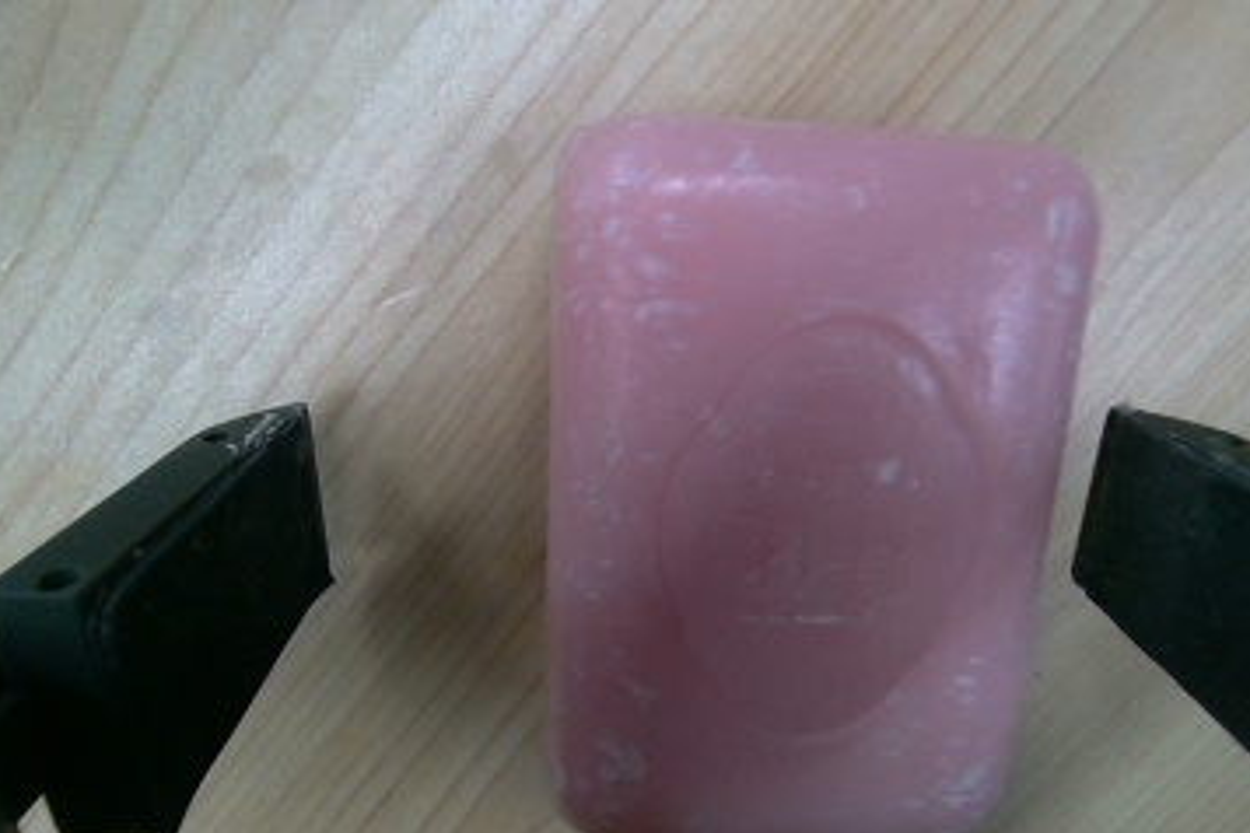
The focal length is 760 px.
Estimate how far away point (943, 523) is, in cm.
7.2
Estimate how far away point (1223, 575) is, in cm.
7.0
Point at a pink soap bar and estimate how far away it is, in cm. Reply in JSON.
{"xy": [824, 278], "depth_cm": 6.5}
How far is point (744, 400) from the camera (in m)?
0.068
